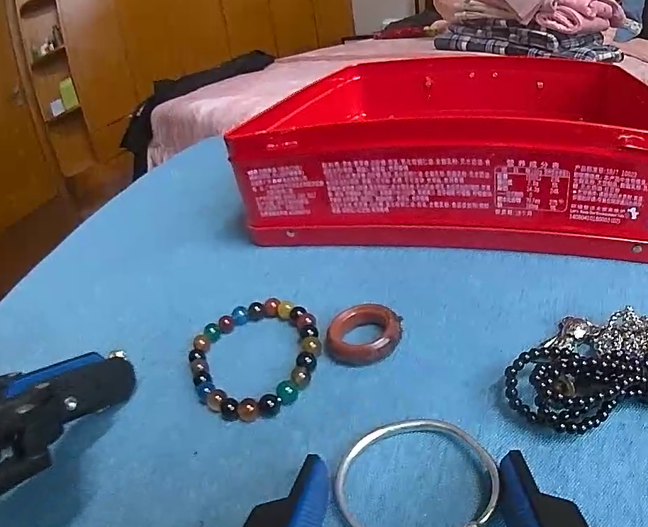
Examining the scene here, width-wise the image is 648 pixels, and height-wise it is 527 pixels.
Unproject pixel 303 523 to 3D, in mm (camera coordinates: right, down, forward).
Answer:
(-6, 54, 81)

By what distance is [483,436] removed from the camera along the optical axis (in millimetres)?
117

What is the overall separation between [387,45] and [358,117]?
1.70m

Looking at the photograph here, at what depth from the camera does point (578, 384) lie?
11.5 cm

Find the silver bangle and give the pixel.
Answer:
(416, 487)

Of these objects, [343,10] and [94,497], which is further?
[343,10]

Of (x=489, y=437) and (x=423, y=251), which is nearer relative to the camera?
(x=489, y=437)

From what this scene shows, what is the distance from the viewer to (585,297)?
6.22 inches

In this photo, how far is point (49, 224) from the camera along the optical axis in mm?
2490

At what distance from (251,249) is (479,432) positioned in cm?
17.0

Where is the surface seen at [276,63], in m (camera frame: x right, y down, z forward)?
(-0.253, -0.931, 1.874)

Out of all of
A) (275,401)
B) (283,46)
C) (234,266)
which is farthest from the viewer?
(283,46)

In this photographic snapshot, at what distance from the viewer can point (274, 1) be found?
2.99 metres

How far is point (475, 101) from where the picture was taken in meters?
0.36

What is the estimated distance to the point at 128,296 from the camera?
0.25 m

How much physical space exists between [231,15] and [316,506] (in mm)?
3469

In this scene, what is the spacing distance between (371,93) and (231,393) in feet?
1.05

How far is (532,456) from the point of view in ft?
0.35

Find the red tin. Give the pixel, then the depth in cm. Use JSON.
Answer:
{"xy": [470, 180], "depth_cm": 18.3}

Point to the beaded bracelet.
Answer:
(255, 358)
